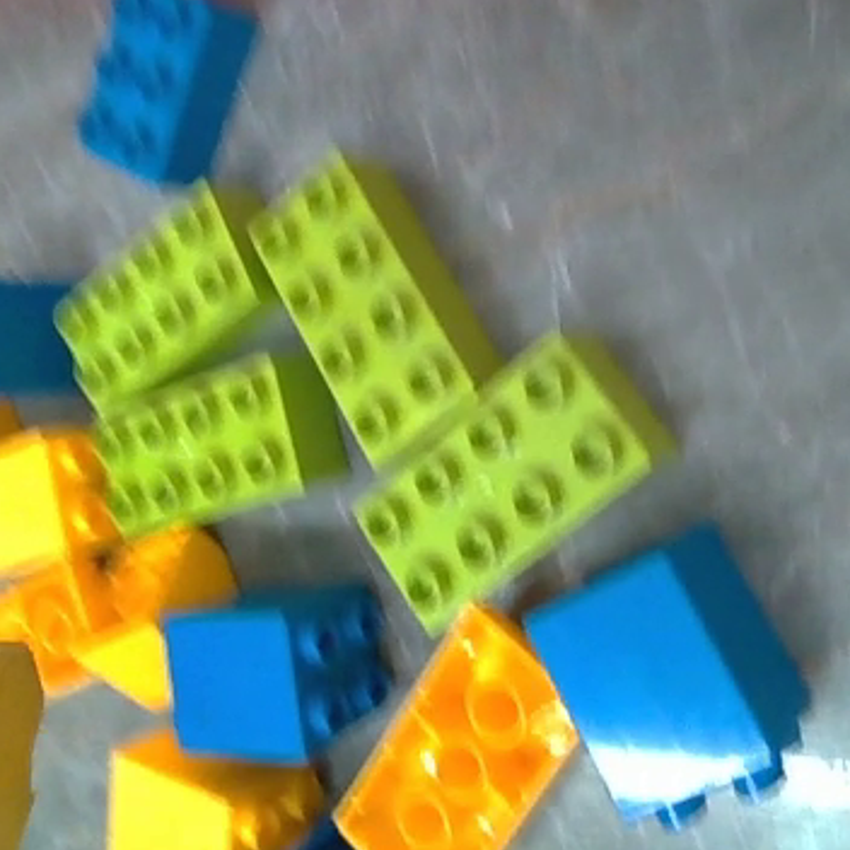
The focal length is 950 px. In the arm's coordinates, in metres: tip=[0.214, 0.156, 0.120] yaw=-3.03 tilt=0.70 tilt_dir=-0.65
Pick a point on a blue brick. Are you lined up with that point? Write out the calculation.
Blue brick: at (670, 670)
Going straight down, the gripper lands at: (751, 518)
Offset right in the image ≈ -0.005 m
Offset up in the image ≈ -0.022 m
Image right, in the arm's axes = (cos(yaw), sin(yaw)) = (cos(-3.03), sin(-3.03)) = (-0.994, -0.111)
Image up, in the arm's axes = (-sin(yaw), cos(yaw)) = (0.111, -0.994)
Move = offset right × image right + offset up × image up = -0.005 × (-0.994, -0.111) + (-0.022) × (0.111, -0.994) = (0.003, 0.022) m
Target = tip + move = (0.214, 0.156) + (0.003, 0.022) = (0.217, 0.178) m
Length of the move = √(0.003² + 0.022²) = 0.022 m
Lined up (within 0.02 m)? 0.022 ≥ 0.02, so no
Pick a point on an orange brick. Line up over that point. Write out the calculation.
Orange brick: at (460, 754)
Going straight down, the gripper lands at: (751, 518)
Offset right in the image ≈ -0.054 m
Offset up in the image ≈ -0.051 m
Image right, in the arm's axes = (cos(yaw), sin(yaw)) = (cos(-3.03), sin(-3.03)) = (-0.994, -0.111)
Image up, in the arm's axes = (-sin(yaw), cos(yaw)) = (0.111, -0.994)
Move = offset right × image right + offset up × image up = -0.054 × (-0.994, -0.111) + (-0.051) × (0.111, -0.994) = (0.048, 0.057) m
Target = tip + move = (0.214, 0.156) + (0.048, 0.057) = (0.262, 0.213) m
Length of the move = √(0.048² + 0.057²) = 0.075 m
Already lined up (within 0.02 m)? 0.075 ≥ 0.02, so no
